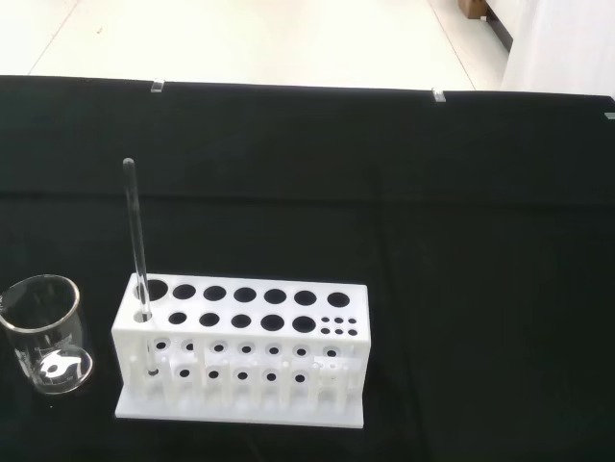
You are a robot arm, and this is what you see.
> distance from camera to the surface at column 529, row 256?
755 millimetres
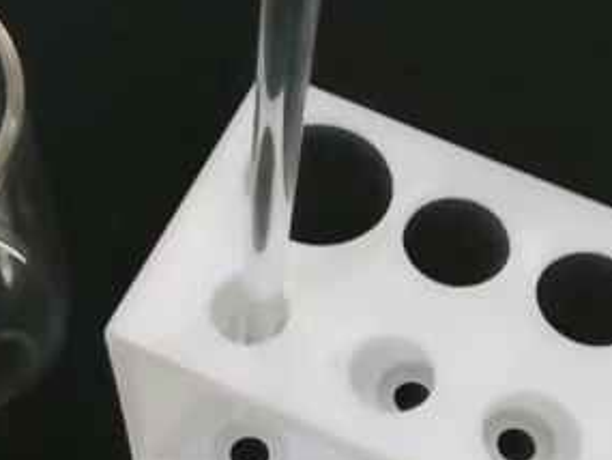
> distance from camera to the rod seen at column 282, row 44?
190 millimetres
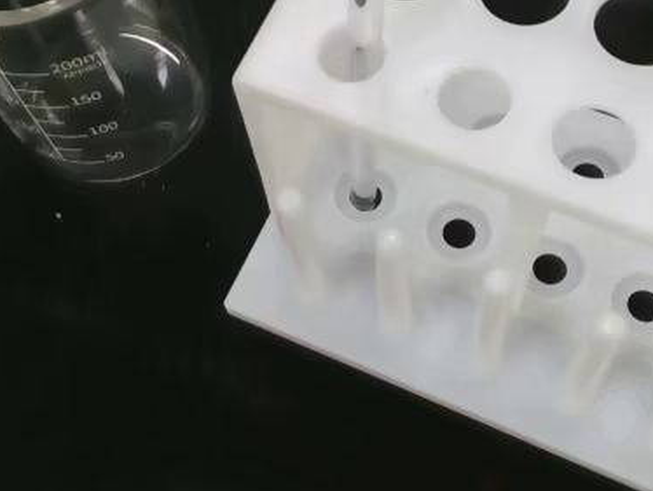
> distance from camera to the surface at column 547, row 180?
228 millimetres
